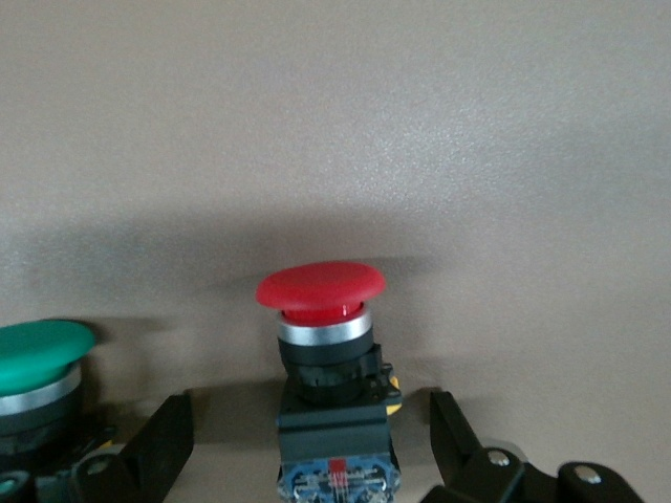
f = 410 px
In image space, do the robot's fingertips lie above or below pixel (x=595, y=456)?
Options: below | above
above
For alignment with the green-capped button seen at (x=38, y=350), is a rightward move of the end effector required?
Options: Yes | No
No
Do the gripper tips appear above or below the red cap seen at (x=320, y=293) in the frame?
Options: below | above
below
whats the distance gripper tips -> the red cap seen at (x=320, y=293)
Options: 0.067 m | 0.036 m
0.067 m
